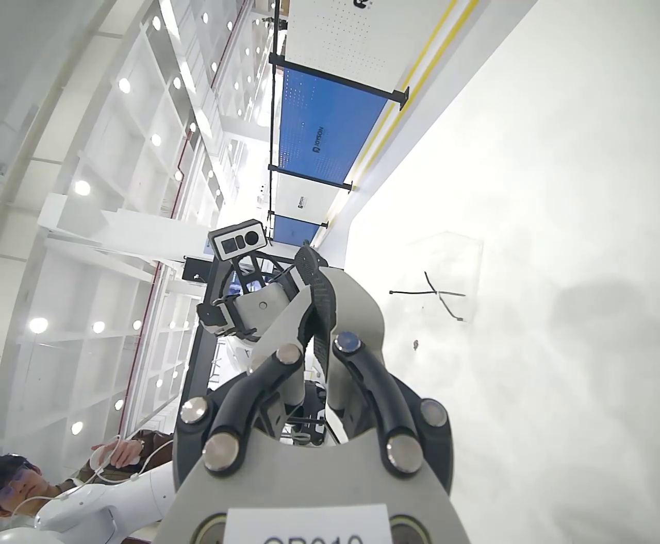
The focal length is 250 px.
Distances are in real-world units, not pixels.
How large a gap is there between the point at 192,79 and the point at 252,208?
2.451 metres

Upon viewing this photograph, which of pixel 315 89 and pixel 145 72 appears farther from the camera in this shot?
pixel 145 72

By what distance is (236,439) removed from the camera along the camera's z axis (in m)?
0.060

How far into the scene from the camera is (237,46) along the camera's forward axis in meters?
4.610

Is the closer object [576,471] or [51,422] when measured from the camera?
[576,471]

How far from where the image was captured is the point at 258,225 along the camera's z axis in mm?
316

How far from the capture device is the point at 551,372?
0.171 m

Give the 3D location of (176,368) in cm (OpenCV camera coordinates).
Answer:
(-299.2, 192.8, 520.0)

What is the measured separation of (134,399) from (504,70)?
5.512 meters

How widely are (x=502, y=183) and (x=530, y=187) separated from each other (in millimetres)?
35

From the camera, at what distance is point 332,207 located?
3.204 metres

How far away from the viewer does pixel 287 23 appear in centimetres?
147.0

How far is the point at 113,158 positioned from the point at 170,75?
180.6cm

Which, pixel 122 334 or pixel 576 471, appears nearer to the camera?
pixel 576 471

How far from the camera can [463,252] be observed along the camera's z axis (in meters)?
0.287

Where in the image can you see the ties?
[439, 294]

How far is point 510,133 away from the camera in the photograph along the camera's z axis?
0.784ft

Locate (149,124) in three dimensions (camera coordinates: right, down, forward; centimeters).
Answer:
(-251.1, -222.5, 351.0)
